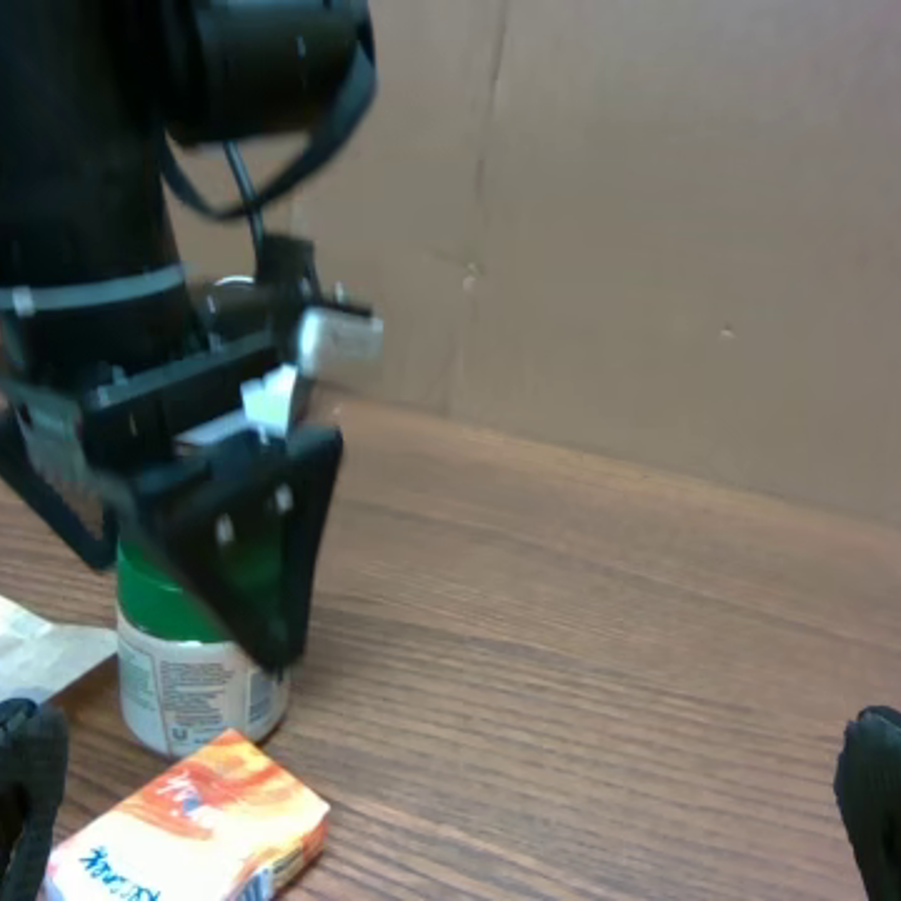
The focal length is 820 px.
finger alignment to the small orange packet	Left: 0.078m, down: 0.146m.
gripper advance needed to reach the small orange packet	0.108m.
